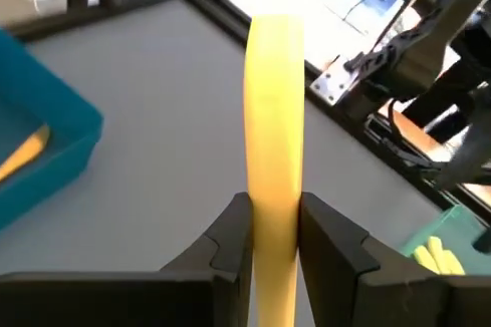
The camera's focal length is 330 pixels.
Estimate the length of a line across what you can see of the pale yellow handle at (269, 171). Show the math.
True size ~ 1.6 cm
Edge pixels: (247, 171), (301, 171)
Size in the image = 301 - 247 = 54 px
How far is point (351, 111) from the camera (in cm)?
53.8
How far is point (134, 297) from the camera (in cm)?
3.5
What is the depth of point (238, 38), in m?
0.573
